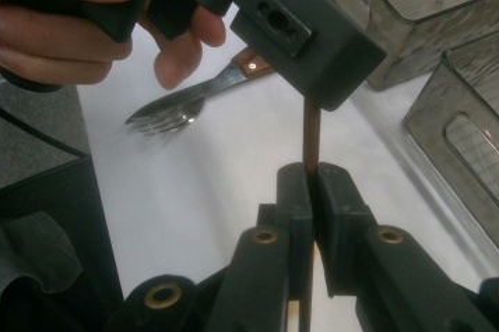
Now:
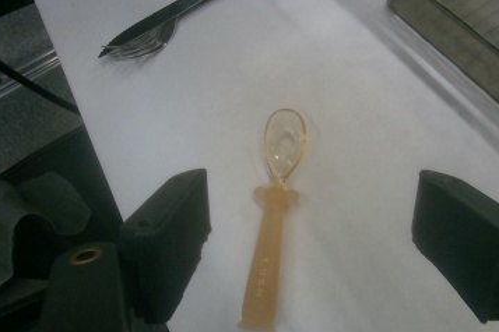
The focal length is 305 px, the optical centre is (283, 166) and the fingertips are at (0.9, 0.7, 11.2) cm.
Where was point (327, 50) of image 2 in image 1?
[344, 157]
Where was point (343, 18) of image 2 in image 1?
[361, 127]
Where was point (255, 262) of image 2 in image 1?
out of view
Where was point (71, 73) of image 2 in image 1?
[94, 130]
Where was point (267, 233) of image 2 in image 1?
out of view
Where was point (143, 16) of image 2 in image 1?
[174, 90]
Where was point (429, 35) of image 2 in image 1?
[437, 161]
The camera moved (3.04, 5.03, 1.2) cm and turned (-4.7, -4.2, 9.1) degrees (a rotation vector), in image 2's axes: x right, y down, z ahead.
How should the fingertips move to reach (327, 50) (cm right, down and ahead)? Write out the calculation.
Match in image 1: (344, 157)
Lens distortion: small
Corrected for the turn = (344, 157) rotated by (4.7, 4.2, -9.1) degrees = (364, 120)
Parallax in y = 120 − 50 = 70 px
Pixels from centre = 120 − 166 = -46 px
Depth = (focal length × move down − pixels from centre × move ahead) ÷ parallax = (305 × 5.03 − (-46) × 1.2) ÷ 70 = (1534.15 − (-55.2)) ÷ 70 = 1589.35 ÷ 70 = 22.7 cm
Right of the camera = (x − centre x) × depth ÷ focal length = (327 − 283) × 22.7 ÷ 305 = 3.3 cm
Down from the camera = (y − centre y) × depth ÷ focal length = (50 − 166) × 22.7 ÷ 305 = -8.6 cm
Offset = (right, down, depth) − fingertips = (3.3, -8.6, 22.7) − (0.9, 0.7, 11.2) = (2.4, -9.3, 11.5) cm
Would closing now pinch that exact spot? no
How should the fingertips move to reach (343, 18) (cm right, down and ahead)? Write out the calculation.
Match in image 1: (361, 127)
Lens distortion: small
Corrected for the turn = (361, 127) rotated by (4.7, 4.2, -9.1) degrees = (377, 86)
Parallax in y = 86 − 18 = 68 px
Pixels from centre = 86 − 166 = -80 px
Depth = (focal length × move down − pixels from centre × move ahead) ÷ parallax = (305 × 5.03 − (-80) × 1.2) ÷ 68 = (1534.15 − (-96)) ÷ 68 = 1630.15 ÷ 68 = 24.0 cm
Right of the camera = (x − centre x) × depth ÷ focal length = (343 − 283) × 24.0 ÷ 305 = 4.7 cm
Down from the camera = (y − centre y) × depth ÷ focal length = (18 − 166) × 24.0 ÷ 305 = -11.6 cm
Offset = (right, down, depth) − fingertips = (4.7, -11.6, 24.0) − (0.9, 0.7, 11.2) = (3.8, -12.3, 12.8) cm
Would closing now pinch that exact spot? no
